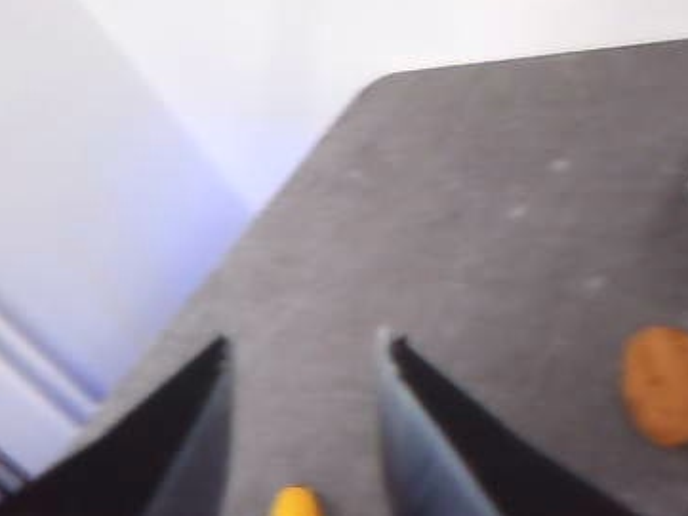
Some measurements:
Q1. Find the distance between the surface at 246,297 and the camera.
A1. 999 millimeters from the camera.

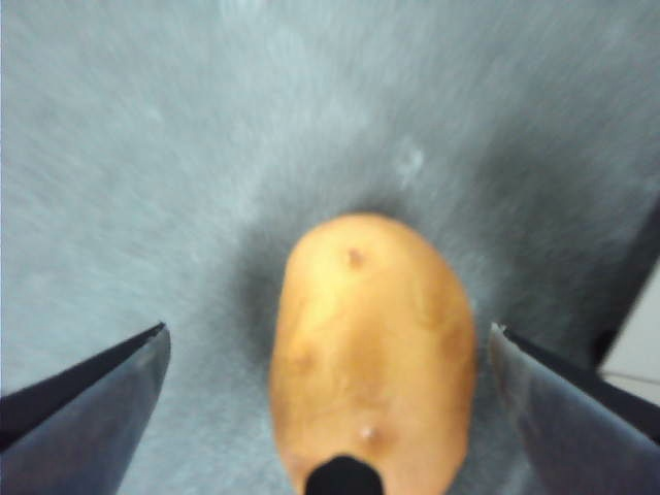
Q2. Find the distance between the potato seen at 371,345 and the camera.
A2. 124 millimeters from the camera.

